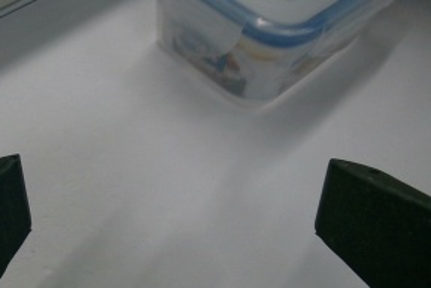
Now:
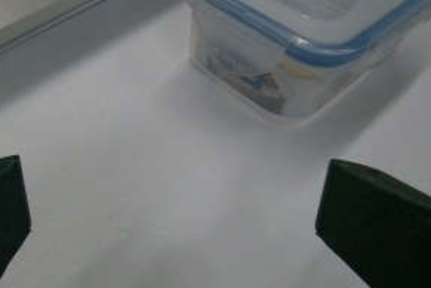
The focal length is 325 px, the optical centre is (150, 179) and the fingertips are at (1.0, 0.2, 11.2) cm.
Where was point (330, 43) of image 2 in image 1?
[288, 23]
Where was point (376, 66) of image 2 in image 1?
[338, 50]
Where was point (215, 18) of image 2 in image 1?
out of view
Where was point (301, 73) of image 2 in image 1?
[261, 55]
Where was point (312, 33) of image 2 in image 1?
[271, 13]
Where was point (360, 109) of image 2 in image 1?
[325, 92]
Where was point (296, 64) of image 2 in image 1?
[254, 45]
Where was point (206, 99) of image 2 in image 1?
[173, 81]
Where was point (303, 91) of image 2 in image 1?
[264, 73]
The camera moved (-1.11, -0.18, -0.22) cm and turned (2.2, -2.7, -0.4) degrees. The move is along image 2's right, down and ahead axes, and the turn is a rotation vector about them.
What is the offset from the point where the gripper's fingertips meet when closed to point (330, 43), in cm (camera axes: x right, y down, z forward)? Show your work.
In image 1: (288, 23)
Lens distortion: small
With the camera's turn undone = (288, 23) rotated by (-2.2, 2.7, 0.4) degrees = (305, 36)
Parallax in x = 305 - 330 = -25 px
Pixels from centre = 305 - 150 = 155 px
Depth = (focal length * move right - pixels from centre * move ahead) / parallax = (325 * (-1.11) - 155 * (-0.22)) / (-25) = (-360.75 - (-34.1)) / (-25) = -326.65 / (-25) = 13.1 cm
Right of the camera = (x - centre x) * depth / focal length = (330 - 150) * 13.1 / 325 = 7.3 cm
Down from the camera = (y - centre y) * depth / focal length = (43 - 179) * 13.1 / 325 = -5.5 cm
From the fingertips = (right, down, depth) - fingertips = (7.3, -5.5, 13.1) - (1.0, 0.2, 11.2) = (6.3, -5.7, 1.9) cm
Is that point where the fingertips would close? no
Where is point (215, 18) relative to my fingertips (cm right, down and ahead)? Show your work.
In image 1: out of view, so can't triangulate
Depth ≈ 15.2 cm
Right of the camera = (x - centre x) * depth / focal length = (215 - 150) * 15.2 / 325 = 3.0 cm
Down from the camera = (y - centre y) * depth / focal length = (18 - 179) * 15.2 / 325 = -7.5 cm
From the fingertips = (right, down, depth) - fingertips = (3.0, -7.5, 15.2) - (1.0, 0.2, 11.2) = (2.0, -7.7, 4.0) cm
Is that point where the fingertips would close? no
